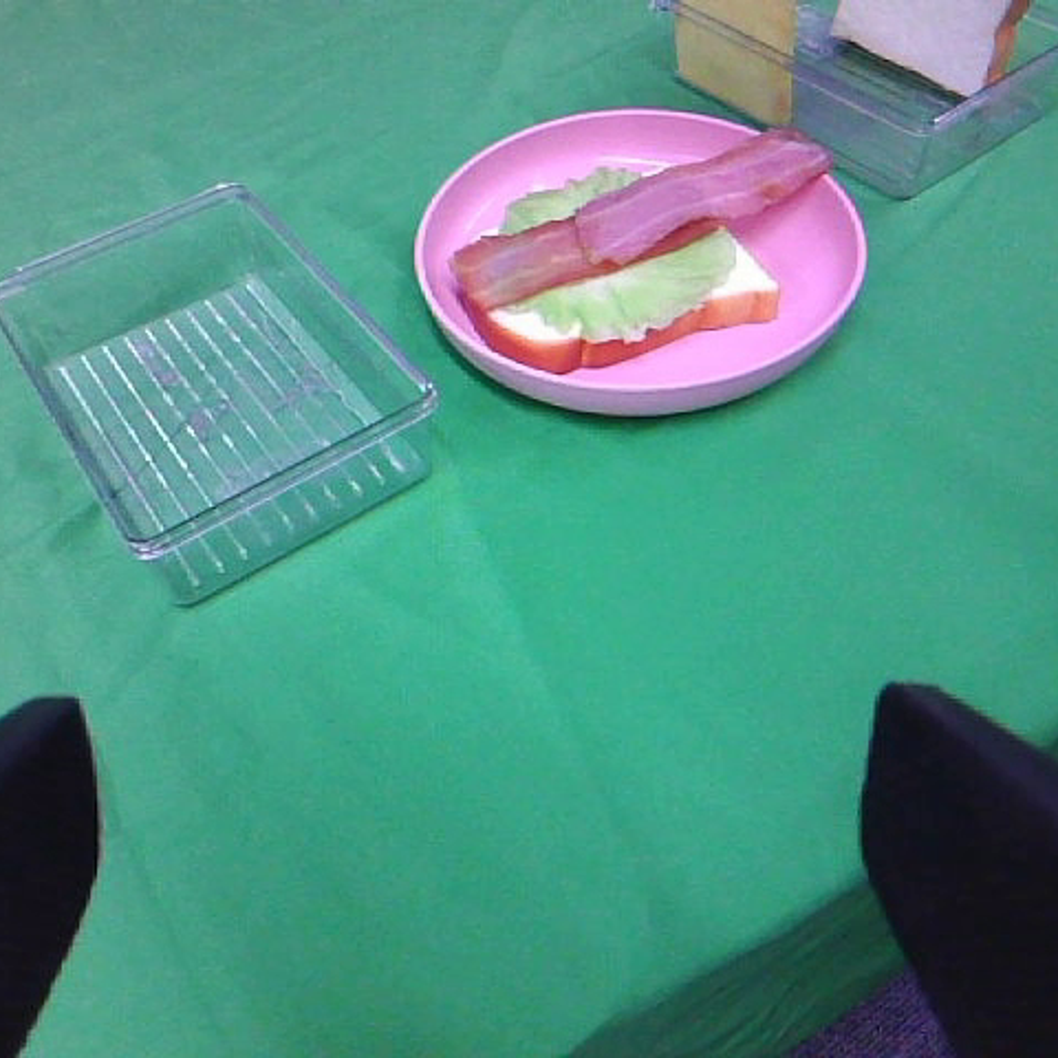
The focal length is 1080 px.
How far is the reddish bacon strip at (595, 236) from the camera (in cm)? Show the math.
True size ≈ 19.1 cm
Edges: (461, 286), (823, 152)
Size in pixels = √((823 − 461)² + (286 − 152)²) = 386 px
Distance from the camera = focal length × true size / size in pixels = 1080 × 19.1 / 386 = 53.4 cm
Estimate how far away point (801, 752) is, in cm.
38.0
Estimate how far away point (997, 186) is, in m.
0.57
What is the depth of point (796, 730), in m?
0.39
